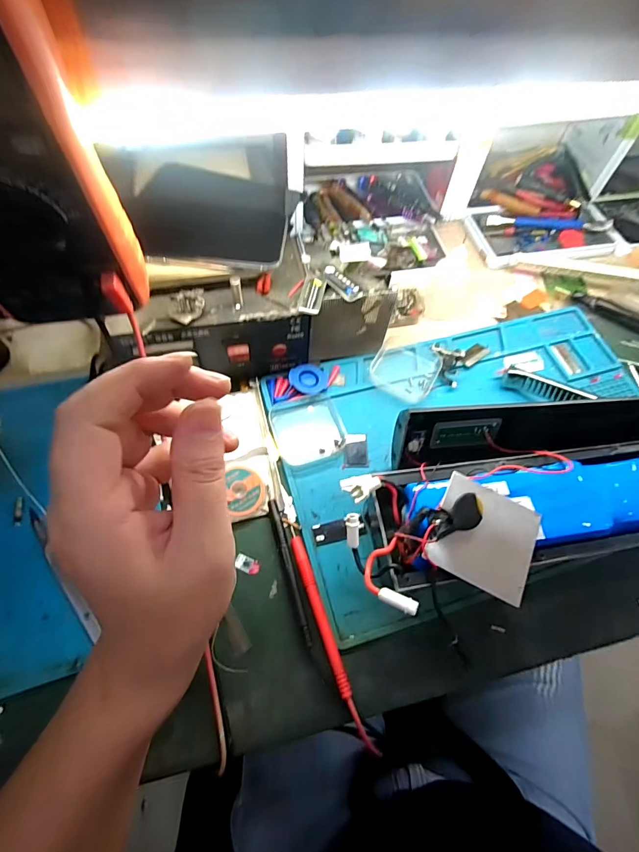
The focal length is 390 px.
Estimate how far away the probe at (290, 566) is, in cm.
30.1
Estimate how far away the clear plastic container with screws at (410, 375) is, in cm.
39.5
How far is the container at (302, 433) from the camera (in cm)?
36.0
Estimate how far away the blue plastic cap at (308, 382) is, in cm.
37.5
